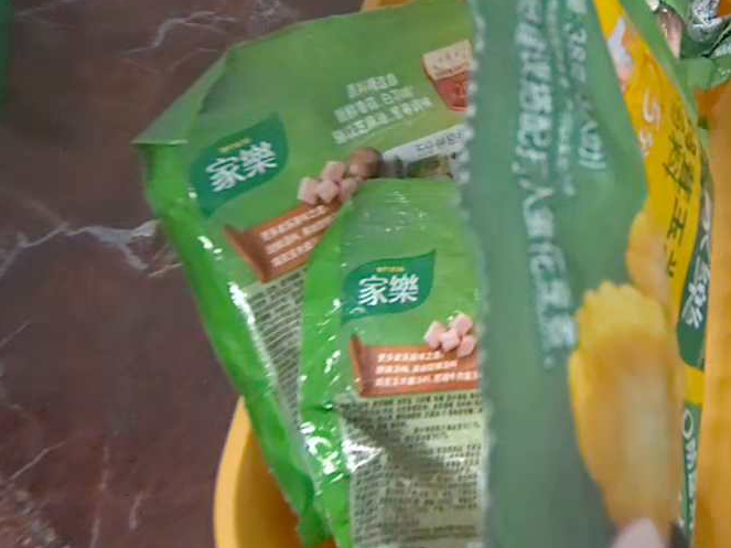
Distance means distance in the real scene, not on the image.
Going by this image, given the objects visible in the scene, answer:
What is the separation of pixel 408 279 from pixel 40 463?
16.2 cm

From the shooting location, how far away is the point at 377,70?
26.2 centimetres

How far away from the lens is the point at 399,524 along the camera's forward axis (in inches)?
9.80

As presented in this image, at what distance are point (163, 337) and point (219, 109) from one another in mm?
119

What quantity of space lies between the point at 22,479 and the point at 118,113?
0.133 meters

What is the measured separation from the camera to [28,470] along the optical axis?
1.119 feet

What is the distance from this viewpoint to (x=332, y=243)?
252mm

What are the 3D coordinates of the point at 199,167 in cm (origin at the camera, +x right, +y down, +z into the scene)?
(-4.5, -3.1, 24.1)

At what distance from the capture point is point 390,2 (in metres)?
0.275

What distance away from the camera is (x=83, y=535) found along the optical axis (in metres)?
0.332

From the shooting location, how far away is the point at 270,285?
25.0cm

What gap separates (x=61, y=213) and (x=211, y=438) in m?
0.108

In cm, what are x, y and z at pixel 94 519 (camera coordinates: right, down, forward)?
(-8.8, 7.8, 33.2)

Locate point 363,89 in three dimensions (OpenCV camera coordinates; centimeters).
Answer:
(0.0, -5.8, 25.9)

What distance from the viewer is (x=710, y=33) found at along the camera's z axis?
9.43 inches

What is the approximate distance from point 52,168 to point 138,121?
36 mm

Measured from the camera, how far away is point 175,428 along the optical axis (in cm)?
33.0
